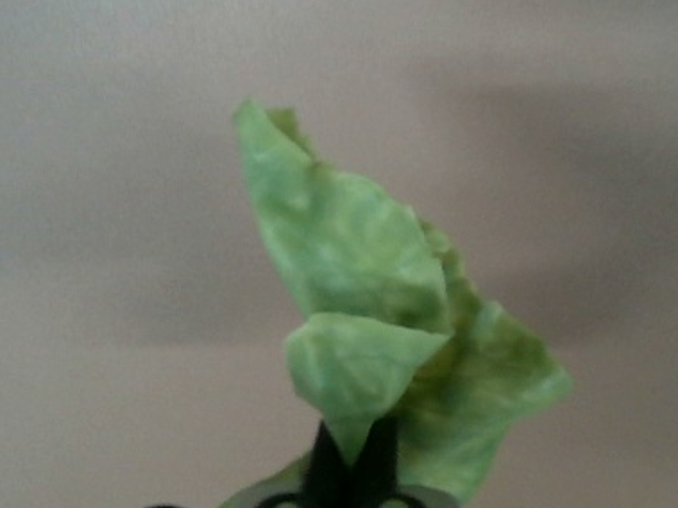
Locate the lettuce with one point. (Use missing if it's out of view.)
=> <380, 304>
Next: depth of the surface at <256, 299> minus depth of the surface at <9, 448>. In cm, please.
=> -6.1
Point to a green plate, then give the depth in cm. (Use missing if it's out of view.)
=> missing
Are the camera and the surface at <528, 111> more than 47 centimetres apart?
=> No.
